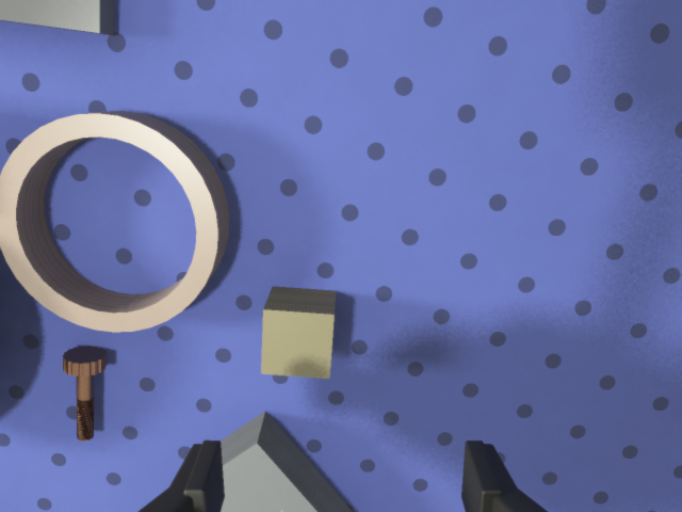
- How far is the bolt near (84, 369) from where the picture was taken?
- 275 millimeters.
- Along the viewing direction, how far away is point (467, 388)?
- 295 millimeters.
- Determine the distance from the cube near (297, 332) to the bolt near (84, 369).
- 104 millimeters.
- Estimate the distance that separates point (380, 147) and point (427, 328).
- 89 millimeters.
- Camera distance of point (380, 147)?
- 262 millimeters.
